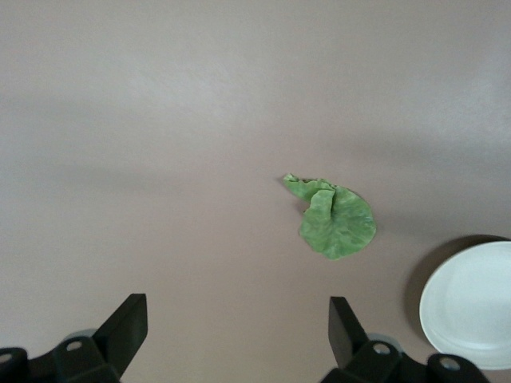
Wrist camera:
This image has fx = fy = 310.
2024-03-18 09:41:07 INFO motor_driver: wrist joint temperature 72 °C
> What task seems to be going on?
The robot seems to be about to pick up the green leaf, perhaps to put it on the white dish.
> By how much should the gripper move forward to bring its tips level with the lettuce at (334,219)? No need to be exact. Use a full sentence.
Measured along the approach axis, the fingertips are short of the lettuce at (334,219) by 28 centimetres.
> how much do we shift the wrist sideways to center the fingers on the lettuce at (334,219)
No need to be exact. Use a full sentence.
Seen from the wrist camera, the lettuce at (334,219) is offset from the fingertips by 12 centimetres to the right.
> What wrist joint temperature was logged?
72 °C
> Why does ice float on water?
Ice floats because it is less dense than liquid water.
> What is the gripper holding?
The gripper isn't holding anything.
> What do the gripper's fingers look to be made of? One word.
Plastic
